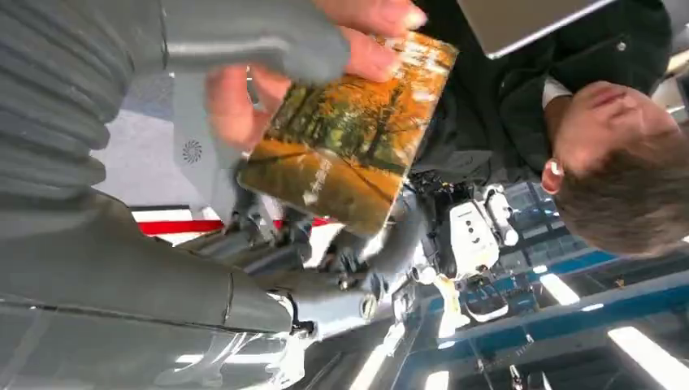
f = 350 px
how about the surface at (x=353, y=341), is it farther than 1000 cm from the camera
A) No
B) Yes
A)

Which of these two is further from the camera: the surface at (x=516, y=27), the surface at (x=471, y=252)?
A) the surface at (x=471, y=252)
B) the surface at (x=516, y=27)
A)

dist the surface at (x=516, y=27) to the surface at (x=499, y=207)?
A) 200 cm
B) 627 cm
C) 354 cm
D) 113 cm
A)

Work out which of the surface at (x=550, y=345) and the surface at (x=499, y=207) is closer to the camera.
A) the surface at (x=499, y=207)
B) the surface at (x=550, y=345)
A)

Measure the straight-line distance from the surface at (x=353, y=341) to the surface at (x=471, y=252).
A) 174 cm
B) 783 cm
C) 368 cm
C)

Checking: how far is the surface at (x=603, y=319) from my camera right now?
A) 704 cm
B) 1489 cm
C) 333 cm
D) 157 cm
C)

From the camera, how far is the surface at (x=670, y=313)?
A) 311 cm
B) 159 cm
A)

